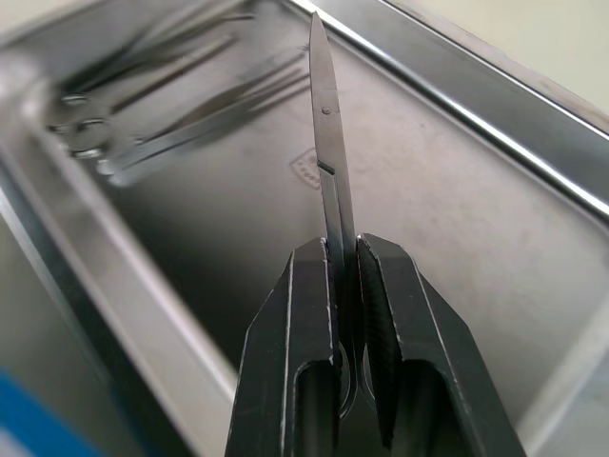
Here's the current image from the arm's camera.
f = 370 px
point [322, 128] distance from viewpoint - 109 mm
depth to point [428, 135] - 182 mm
farther from viewpoint point [355, 89] vs point [599, 251] - point [355, 89]
farther from camera (point [33, 275] vs point [508, 275]) - point [508, 275]
